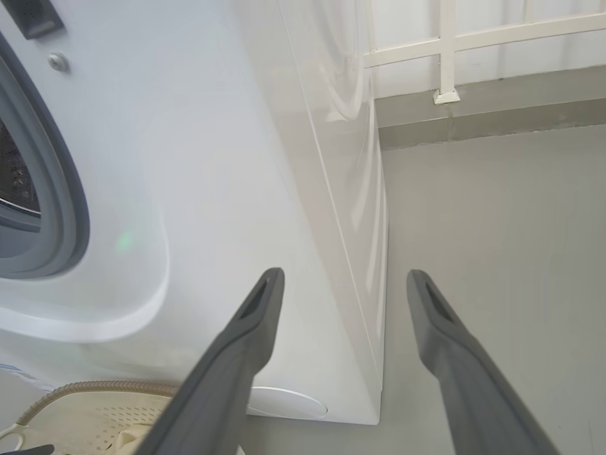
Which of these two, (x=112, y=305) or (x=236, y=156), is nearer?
(x=236, y=156)

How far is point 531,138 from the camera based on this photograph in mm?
743

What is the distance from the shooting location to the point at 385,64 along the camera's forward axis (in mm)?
888

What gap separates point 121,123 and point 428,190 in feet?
2.176

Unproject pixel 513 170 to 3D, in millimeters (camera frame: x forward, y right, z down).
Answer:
(669, 485, -132)

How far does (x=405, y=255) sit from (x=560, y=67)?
0.800m

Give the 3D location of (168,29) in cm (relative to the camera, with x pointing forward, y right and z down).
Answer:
(10.9, -4.6, -6.8)

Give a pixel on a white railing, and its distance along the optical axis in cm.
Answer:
(447,56), 76.5 cm

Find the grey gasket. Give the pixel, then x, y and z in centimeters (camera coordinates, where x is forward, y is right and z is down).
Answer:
[68,208], at (21.6, -15.3, -1.3)

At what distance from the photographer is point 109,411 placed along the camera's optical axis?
40.4 centimetres

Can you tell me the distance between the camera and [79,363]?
38.4 cm

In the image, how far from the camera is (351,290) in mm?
244

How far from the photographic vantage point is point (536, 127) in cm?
75.0

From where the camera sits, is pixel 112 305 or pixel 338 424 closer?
pixel 112 305

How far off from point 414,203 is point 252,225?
586mm

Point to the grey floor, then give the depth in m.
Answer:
(562, 253), 0.469 m

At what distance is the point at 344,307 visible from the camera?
8.73 inches

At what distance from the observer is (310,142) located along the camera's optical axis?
0.561 feet

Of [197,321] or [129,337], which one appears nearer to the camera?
[197,321]

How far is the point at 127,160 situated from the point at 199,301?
10.5cm
